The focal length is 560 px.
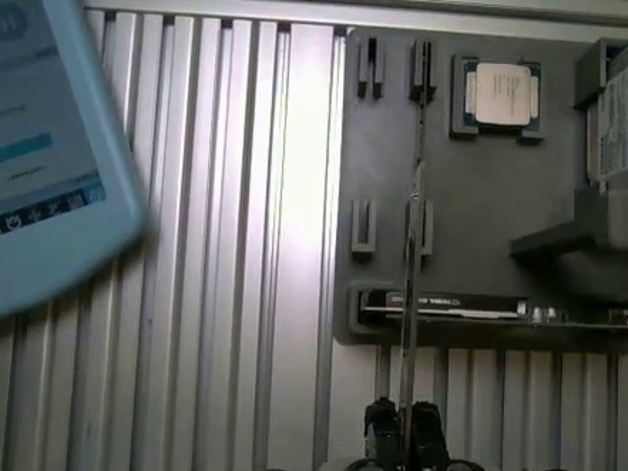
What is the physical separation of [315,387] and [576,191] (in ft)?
0.731

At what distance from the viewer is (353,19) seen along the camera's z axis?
0.402 m

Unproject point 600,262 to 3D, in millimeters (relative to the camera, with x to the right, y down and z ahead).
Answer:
(196, 18, 369)

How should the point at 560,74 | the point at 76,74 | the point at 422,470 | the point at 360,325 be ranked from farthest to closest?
the point at 560,74 → the point at 76,74 → the point at 360,325 → the point at 422,470

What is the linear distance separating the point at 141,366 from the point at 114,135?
0.483 ft

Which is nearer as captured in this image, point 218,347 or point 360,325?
point 360,325

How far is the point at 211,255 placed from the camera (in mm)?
380

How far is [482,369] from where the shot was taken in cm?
36.8

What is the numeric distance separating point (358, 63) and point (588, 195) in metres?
0.176

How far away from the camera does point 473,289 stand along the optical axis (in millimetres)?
368

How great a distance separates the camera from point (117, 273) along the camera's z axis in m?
0.379

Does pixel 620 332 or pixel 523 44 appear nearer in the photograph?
pixel 620 332

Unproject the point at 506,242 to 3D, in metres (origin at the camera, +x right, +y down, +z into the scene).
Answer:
(0.131, 0.005, 0.372)

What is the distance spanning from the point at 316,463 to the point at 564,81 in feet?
1.026

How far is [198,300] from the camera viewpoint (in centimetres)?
37.6

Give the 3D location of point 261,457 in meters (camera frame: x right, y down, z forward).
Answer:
(-0.034, 0.145, 0.361)

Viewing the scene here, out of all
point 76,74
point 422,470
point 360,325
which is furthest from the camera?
point 76,74

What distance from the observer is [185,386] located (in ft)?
1.206

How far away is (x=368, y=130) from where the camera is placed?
38.6cm

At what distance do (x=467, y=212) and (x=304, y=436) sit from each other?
7.27 inches

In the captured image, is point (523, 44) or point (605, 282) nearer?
point (605, 282)

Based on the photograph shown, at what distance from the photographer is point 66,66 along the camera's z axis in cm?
35.6

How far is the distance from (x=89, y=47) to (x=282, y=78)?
123 millimetres
